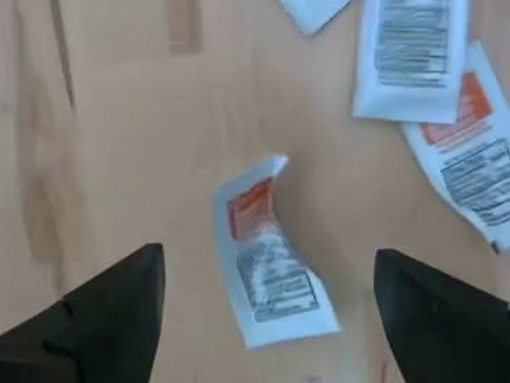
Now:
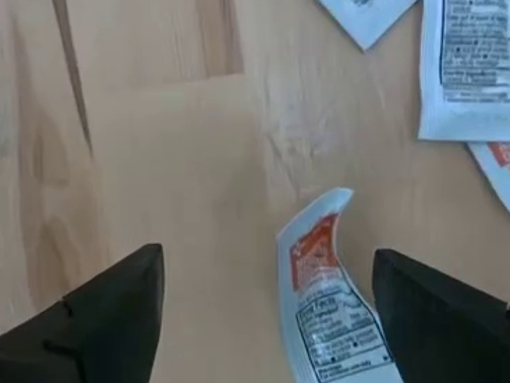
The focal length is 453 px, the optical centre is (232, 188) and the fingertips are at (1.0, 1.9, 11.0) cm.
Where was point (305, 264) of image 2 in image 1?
[244, 218]
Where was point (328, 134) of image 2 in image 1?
[273, 106]
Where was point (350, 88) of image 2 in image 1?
[294, 67]
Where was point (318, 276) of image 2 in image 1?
[258, 230]
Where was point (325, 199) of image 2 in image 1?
[263, 164]
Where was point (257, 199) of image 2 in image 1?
[207, 159]
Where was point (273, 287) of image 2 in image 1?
[213, 234]
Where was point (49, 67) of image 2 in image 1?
[43, 42]
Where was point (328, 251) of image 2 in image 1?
[266, 209]
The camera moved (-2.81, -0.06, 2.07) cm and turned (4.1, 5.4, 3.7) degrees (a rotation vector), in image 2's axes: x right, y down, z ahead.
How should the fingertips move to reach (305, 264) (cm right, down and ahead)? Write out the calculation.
Match in image 1: (244, 218)
Lens distortion: small
Corrected for the turn = (244, 218) rotated by (-4.1, -5.4, -3.7) degrees = (204, 251)
Disparity in x = 204 - 305 = -101 px
Pixels from centre = 204 - 232 = -28 px
Depth = (focal length * move right - pixels from centre * move ahead) / disparity = (453 * (-2.81) - (-28) * 2.07) / (-101) = (-1272.93 - (-57.96)) / (-101) = -1214.97 / (-101) = 12.0 cm
Right of the camera = (x - centre x) * depth / focal length = (305 - 232) * 12.0 / 453 = 1.9 cm
Down from the camera = (y - centre y) * depth / focal length = (264 - 188) * 12.0 / 453 = 2.0 cm
From the fingertips = (right, down, depth) - fingertips = (1.9, 2.0, 12.0) - (1.0, 1.9, 11.0) = (0.9, 0.1, 1.0) cm
If I closed now, would that point be between the fingertips? maybe
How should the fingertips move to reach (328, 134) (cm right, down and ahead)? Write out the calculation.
Match in image 1: (273, 106)
Lens distortion: small
Corrected for the turn = (273, 106) rotated by (-4.1, -5.4, -3.7) degrees = (226, 138)
Disparity in x = 226 - 328 = -102 px
Pixels from centre = 226 - 232 = -6 px
Depth = (focal length * move right - pixels from centre * move ahead) / disparity = (453 * (-2.81) - (-6) * 2.07) / (-102) = (-1272.93 - (-12.42)) / (-102) = -1260.51 / (-102) = 12.4 cm
Right of the camera = (x - centre x) * depth / focal length = (328 - 232) * 12.4 / 453 = 2.6 cm
Down from the camera = (y - centre y) * depth / focal length = (134 - 188) * 12.4 / 453 = -1.5 cm
From the fingertips = (right, down, depth) - fingertips = (2.6, -1.5, 12.4) - (1.0, 1.9, 11.0) = (1.6, -3.4, 1.4) cm
If I closed now, would that point be between the fingertips? no
